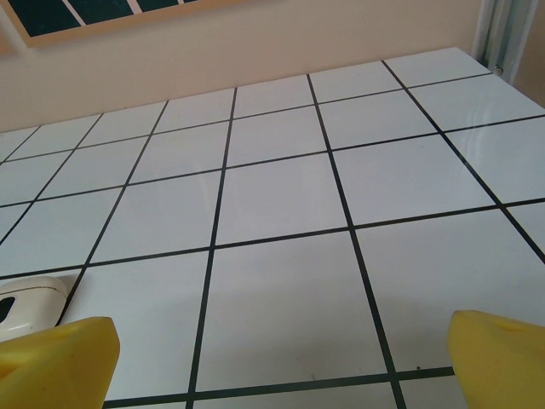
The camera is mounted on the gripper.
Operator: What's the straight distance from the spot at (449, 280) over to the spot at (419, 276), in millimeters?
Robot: Approx. 16 millimeters
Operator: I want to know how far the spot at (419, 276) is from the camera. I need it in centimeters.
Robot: Approx. 19.6 centimeters
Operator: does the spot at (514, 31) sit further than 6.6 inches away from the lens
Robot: Yes
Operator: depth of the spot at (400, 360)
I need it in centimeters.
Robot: Approx. 16.3 centimeters
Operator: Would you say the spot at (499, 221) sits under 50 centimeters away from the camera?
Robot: Yes
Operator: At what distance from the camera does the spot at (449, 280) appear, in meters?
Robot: Approx. 0.190 meters
